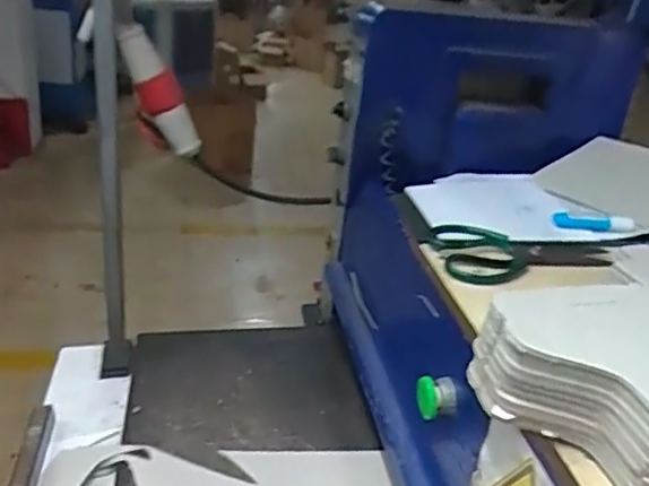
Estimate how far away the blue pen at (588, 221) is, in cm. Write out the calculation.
Edge pixels: (552, 219), (635, 226)
Actual size across the view ≈ 10.8 cm
Apparent size = sqrt((635 - 552)^2 + (226 - 219)^2) = 83 px
Focal length ≈ 650 px
Distance = focal length * actual size / apparent size = 650 * 10.8 / 83 = 84.6 cm
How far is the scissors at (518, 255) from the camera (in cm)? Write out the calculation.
Edge pixels: (430, 233), (611, 264)
Actual size across the view ≈ 21.2 cm
Apparent size = sqrt((611 - 430)^2 + (264 - 233)^2) = 184 px
Distance = focal length * actual size / apparent size = 650 * 21.2 / 184 = 74.9 cm
